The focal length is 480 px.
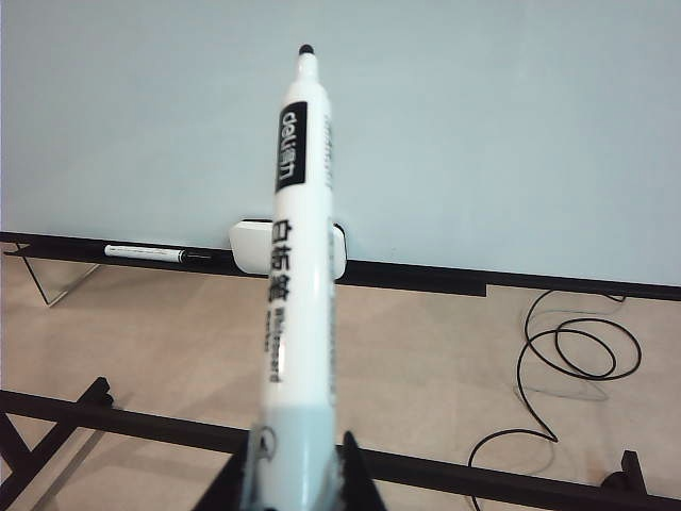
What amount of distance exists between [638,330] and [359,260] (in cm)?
119.7

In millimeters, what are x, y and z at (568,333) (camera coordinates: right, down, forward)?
(636, 228, 1392)

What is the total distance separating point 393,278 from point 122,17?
0.365m

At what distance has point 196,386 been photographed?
134.8cm

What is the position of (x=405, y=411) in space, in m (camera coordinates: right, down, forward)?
(0.148, 0.393, 1.209)

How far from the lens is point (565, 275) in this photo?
48.0 centimetres

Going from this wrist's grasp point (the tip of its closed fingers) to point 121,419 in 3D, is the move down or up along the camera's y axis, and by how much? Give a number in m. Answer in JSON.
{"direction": "down", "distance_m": 0.250}

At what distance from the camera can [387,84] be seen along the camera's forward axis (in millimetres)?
425

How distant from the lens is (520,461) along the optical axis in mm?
1064

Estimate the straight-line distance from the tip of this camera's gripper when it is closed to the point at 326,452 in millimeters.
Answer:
10

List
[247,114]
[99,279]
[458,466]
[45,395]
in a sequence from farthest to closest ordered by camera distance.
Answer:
[99,279] > [45,395] > [458,466] > [247,114]

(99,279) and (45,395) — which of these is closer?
(45,395)

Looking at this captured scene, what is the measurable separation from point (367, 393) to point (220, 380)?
41.7cm

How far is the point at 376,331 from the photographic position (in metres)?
1.473

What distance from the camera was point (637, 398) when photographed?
1181mm

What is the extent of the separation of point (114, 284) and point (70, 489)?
2.906ft

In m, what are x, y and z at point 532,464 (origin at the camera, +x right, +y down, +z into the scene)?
(0.404, 0.458, 1.057)

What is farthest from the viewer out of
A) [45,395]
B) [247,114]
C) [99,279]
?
[99,279]

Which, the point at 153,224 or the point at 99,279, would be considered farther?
the point at 99,279

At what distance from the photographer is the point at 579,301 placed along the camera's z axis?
1.510 metres

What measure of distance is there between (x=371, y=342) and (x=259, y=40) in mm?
1111

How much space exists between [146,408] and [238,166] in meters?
1.027

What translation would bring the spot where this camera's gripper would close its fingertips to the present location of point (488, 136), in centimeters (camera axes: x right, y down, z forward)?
(13.4, -14.0, 33.1)

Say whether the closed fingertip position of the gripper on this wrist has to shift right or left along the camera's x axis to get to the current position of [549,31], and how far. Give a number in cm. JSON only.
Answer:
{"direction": "right", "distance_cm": 16.5}

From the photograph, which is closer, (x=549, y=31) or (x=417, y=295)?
(x=549, y=31)

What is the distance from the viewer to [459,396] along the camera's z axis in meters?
1.233

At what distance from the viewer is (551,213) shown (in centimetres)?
45.0
